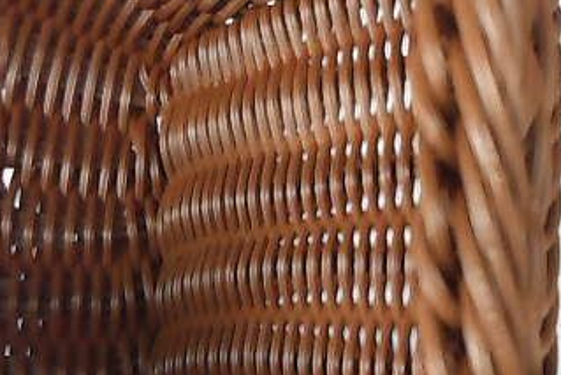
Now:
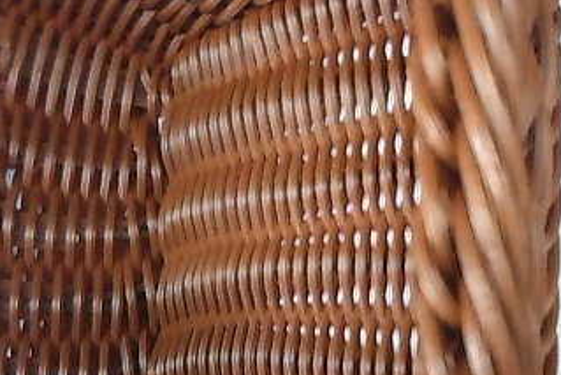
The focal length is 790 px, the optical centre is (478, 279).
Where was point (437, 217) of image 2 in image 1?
moved
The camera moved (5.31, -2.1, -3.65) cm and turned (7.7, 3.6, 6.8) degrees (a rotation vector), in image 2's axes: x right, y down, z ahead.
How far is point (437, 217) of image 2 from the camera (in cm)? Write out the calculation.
Match in image 1: it moved, so can't triangulate
Depth by eye ≈ 10.3 cm
